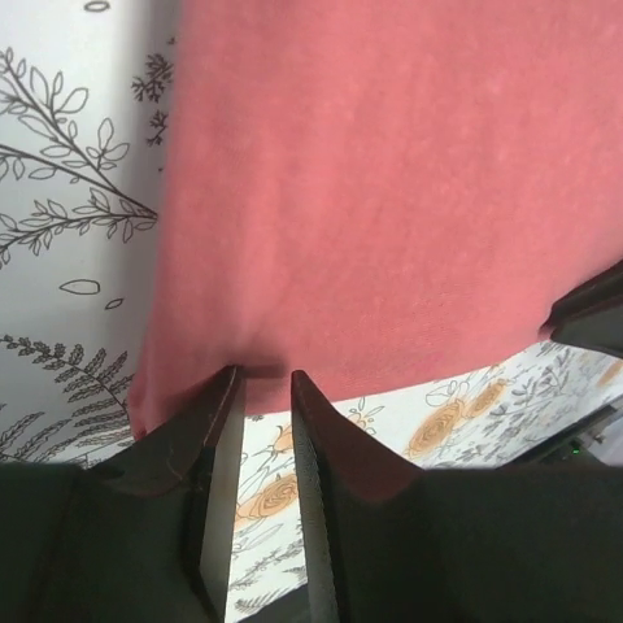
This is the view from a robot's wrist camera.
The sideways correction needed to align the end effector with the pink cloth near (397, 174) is 3.6 cm to the right.
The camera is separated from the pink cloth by 13.7 cm.
